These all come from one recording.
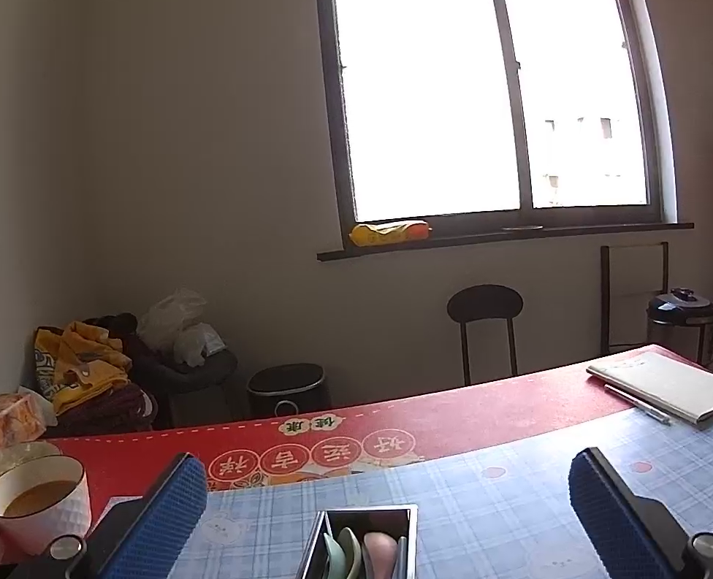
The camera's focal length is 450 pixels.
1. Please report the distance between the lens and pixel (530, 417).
0.60 m
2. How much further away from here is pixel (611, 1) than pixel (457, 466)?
1.01 m
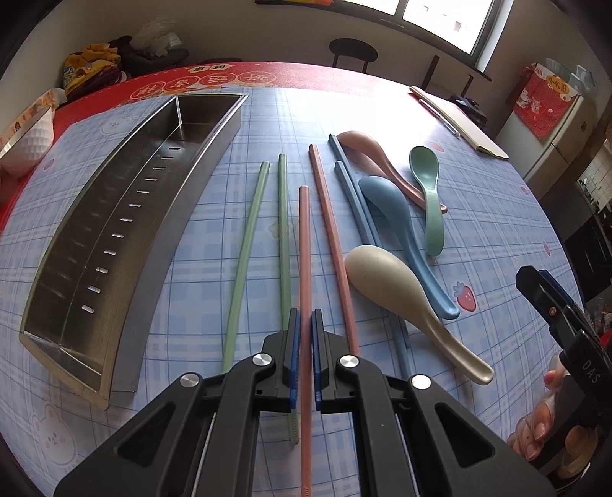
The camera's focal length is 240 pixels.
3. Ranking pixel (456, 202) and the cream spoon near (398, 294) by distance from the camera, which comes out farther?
pixel (456, 202)
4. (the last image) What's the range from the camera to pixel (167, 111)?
0.19 m
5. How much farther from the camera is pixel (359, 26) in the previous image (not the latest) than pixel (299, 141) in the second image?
1.21 m
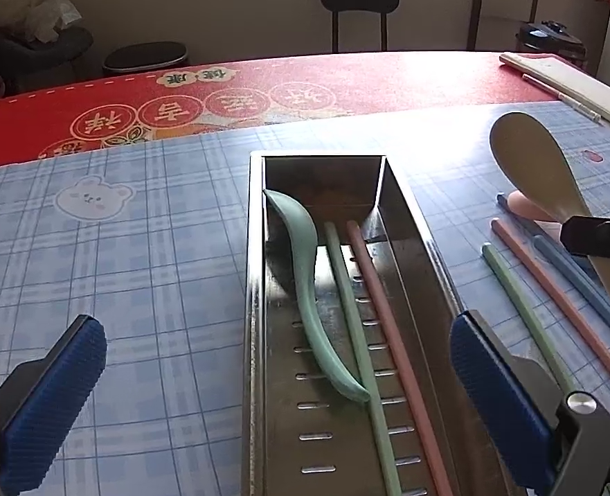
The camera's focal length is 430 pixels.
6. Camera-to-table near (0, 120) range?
0.40 m
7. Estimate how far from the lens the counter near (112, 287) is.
0.23 m
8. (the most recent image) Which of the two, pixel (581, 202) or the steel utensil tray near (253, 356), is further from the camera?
pixel (581, 202)
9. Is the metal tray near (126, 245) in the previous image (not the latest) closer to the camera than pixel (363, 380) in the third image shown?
yes
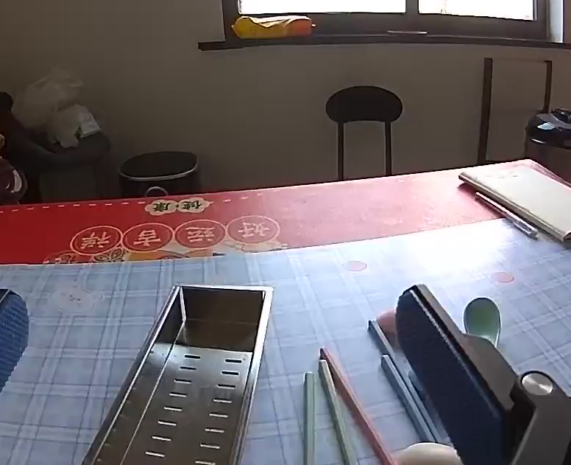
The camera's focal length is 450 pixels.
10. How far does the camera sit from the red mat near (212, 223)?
0.64 m
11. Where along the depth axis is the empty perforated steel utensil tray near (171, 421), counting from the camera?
0.33 m
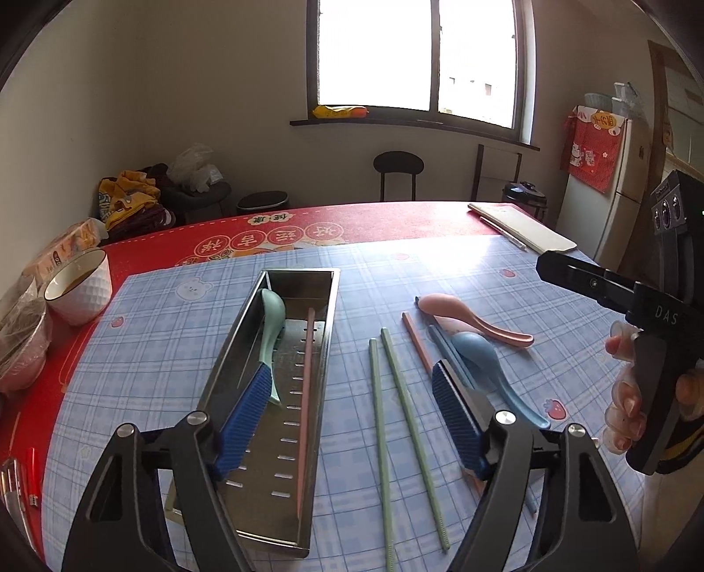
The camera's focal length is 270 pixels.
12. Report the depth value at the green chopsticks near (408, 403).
0.21 m
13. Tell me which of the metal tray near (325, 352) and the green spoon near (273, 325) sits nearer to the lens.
the metal tray
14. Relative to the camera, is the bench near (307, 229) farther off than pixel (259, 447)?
yes
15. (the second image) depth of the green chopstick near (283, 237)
0.16 m
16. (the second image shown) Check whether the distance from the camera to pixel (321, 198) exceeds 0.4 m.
no
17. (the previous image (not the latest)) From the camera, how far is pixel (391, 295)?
0.48 m
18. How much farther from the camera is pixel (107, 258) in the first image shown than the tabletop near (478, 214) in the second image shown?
1.08 m
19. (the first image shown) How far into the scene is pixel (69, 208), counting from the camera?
1.17 m
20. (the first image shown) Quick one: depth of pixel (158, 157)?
1.30 m
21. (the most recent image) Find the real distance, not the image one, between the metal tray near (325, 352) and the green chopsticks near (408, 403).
0.08 m
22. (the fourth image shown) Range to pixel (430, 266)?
0.53 m
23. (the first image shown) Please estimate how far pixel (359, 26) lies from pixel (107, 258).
1.18 m
